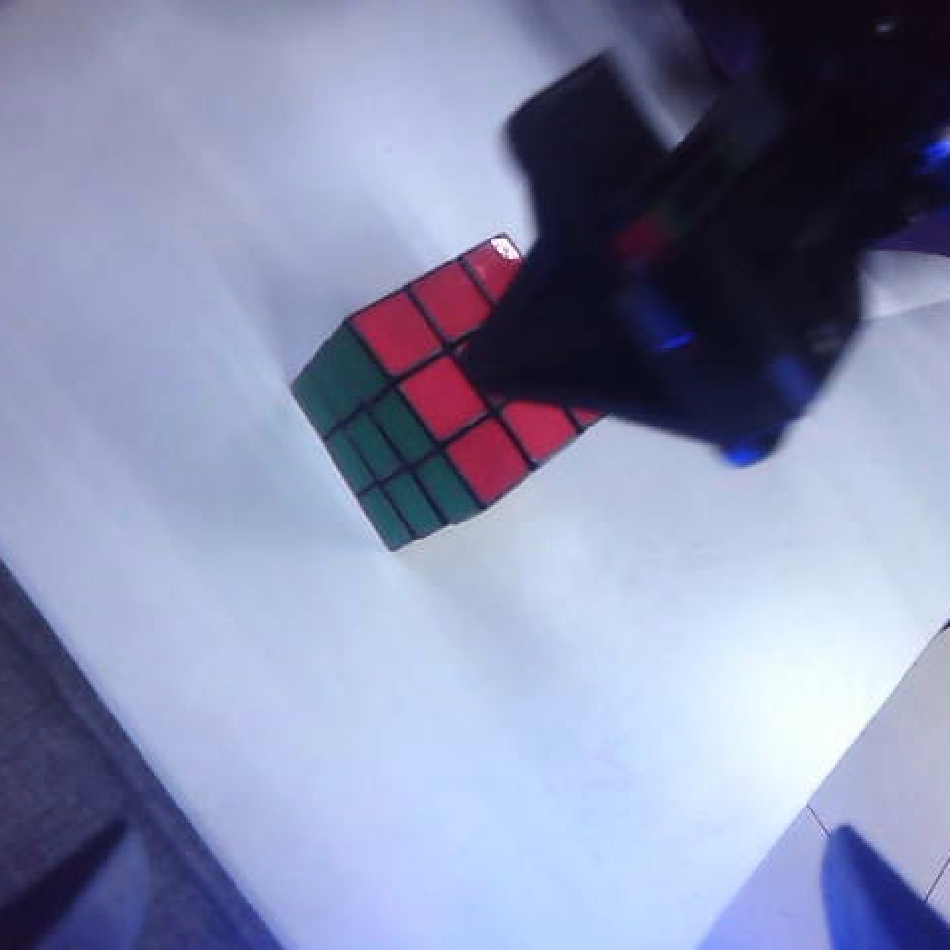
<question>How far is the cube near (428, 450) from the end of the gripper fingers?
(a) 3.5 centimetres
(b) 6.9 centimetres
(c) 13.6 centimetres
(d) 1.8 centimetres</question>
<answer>(c)</answer>
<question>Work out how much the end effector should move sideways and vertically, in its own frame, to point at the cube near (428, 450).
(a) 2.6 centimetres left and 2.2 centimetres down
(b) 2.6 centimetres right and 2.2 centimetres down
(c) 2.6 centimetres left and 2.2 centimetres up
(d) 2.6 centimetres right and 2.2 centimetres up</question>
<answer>(a)</answer>
